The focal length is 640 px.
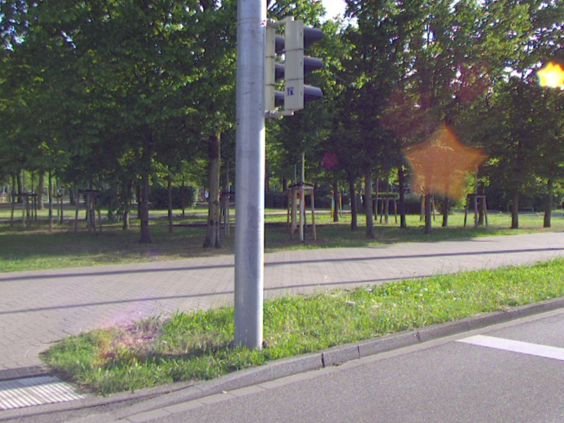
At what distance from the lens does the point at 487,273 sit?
10.9 meters

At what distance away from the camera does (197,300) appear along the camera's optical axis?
7.93 meters

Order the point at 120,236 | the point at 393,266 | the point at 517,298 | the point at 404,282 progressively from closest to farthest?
the point at 517,298 → the point at 404,282 → the point at 393,266 → the point at 120,236

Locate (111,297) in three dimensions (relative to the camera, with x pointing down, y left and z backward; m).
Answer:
(1.05, 2.18, -8.00)

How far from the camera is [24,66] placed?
1382 centimetres

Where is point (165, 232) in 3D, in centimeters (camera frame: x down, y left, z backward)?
(66, 370, -1991)

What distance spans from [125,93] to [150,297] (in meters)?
8.20

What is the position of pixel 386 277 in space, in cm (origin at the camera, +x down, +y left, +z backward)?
(101, -166, -1032)

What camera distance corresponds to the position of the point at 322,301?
8.09 metres

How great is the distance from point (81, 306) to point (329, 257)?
6.08 meters

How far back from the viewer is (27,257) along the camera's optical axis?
11717 millimetres

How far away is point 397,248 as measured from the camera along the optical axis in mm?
14710

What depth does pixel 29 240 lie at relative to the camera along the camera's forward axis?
16206 millimetres

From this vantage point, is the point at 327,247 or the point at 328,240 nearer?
the point at 327,247

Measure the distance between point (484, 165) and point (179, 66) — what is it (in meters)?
15.8

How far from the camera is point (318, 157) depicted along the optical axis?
96.5 feet

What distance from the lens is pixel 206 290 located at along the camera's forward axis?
8.72m

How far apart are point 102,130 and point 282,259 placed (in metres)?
5.39

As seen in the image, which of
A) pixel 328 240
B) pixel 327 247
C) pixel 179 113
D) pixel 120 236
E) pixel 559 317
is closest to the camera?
pixel 559 317

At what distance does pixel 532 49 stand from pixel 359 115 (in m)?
9.81

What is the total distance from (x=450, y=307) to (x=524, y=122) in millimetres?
18893

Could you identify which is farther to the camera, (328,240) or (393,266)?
(328,240)

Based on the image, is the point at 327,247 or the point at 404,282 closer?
the point at 404,282
